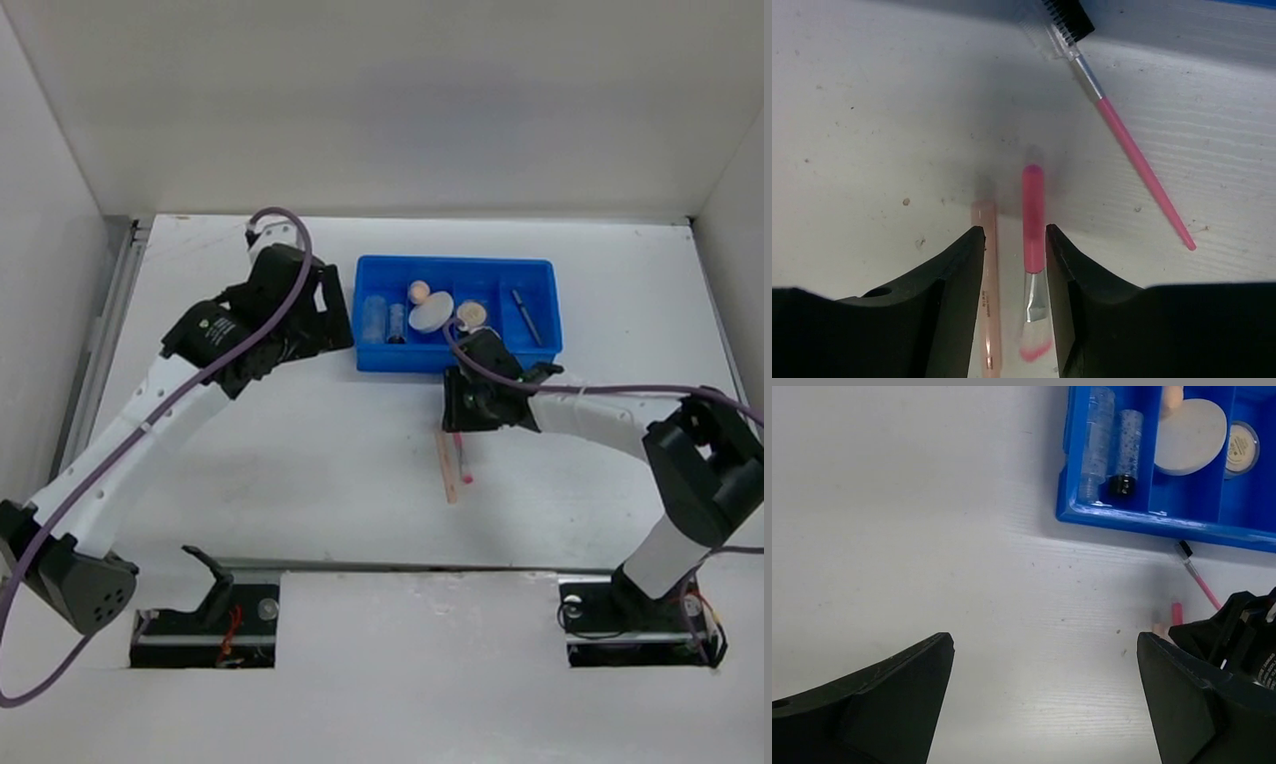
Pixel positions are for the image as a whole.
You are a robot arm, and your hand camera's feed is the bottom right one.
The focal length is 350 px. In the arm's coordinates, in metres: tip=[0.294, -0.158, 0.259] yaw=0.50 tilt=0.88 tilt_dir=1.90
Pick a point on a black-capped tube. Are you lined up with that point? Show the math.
Black-capped tube: pixel (1126, 452)
Where the gripper would land, going straight down: (1008, 610)
Offset right in the image: about 0.125 m
Offset up in the image: about 0.170 m
Image right, in the arm's axes = (cos(yaw), sin(yaw)) = (cos(0.50), sin(0.50)) = (0.878, 0.479)
Image up, in the arm's axes = (-sin(yaw), cos(yaw)) = (-0.479, 0.878)
Move = offset right * image right + offset up * image up = 0.125 * (0.878, 0.479) + 0.170 * (-0.479, 0.878) = (0.028, 0.209) m
New position = tip + move = (0.294, -0.158) + (0.028, 0.209) = (0.322, 0.051) m
Distance to move = sqrt(0.028^2 + 0.209^2) = 0.211 m
Lined up (within 0.02 m)? 0.211 >= 0.02, so no
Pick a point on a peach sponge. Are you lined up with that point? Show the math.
Peach sponge: pixel (1173, 399)
Where the gripper would land, going straight down: (1008, 610)
Offset right in the image: about 0.172 m
Offset up in the image: about 0.224 m
Image right, in the arm's axes = (cos(yaw), sin(yaw)) = (cos(0.50), sin(0.50)) = (0.878, 0.479)
Image up, in the arm's axes = (-sin(yaw), cos(yaw)) = (-0.479, 0.878)
Move = offset right * image right + offset up * image up = 0.172 * (0.878, 0.479) + 0.224 * (-0.479, 0.878) = (0.044, 0.279) m
New position = tip + move = (0.294, -0.158) + (0.044, 0.279) = (0.338, 0.121) m
Distance to move = sqrt(0.044^2 + 0.279^2) = 0.282 m
Lined up (within 0.02 m)? 0.282 >= 0.02, so no
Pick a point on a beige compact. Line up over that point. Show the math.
Beige compact: pixel (1241, 446)
Where the gripper would land, going straight down: (1008, 610)
Offset right in the image: about 0.270 m
Offset up in the image: about 0.190 m
Image right, in the arm's axes = (cos(yaw), sin(yaw)) = (cos(0.50), sin(0.50)) = (0.878, 0.479)
Image up, in the arm's axes = (-sin(yaw), cos(yaw)) = (-0.479, 0.878)
Move = offset right * image right + offset up * image up = 0.270 * (0.878, 0.479) + 0.190 * (-0.479, 0.878) = (0.146, 0.296) m
New position = tip + move = (0.294, -0.158) + (0.146, 0.296) = (0.440, 0.138) m
Distance to move = sqrt(0.146^2 + 0.296^2) = 0.330 m
Lined up to begin with (within 0.02 m)? 0.330 >= 0.02, so no
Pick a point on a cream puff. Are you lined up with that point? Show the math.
Cream puff: pixel (1192, 437)
Where the gripper would land, going straight down: (1008, 610)
Offset right in the image: about 0.196 m
Offset up in the image: about 0.187 m
Image right, in the arm's axes = (cos(yaw), sin(yaw)) = (cos(0.50), sin(0.50)) = (0.878, 0.479)
Image up, in the arm's axes = (-sin(yaw), cos(yaw)) = (-0.479, 0.878)
Move = offset right * image right + offset up * image up = 0.196 * (0.878, 0.479) + 0.187 * (-0.479, 0.878) = (0.083, 0.258) m
New position = tip + move = (0.294, -0.158) + (0.083, 0.258) = (0.377, 0.100) m
Distance to move = sqrt(0.083^2 + 0.258^2) = 0.271 m
Lined up (within 0.02 m)? 0.271 >= 0.02, so no
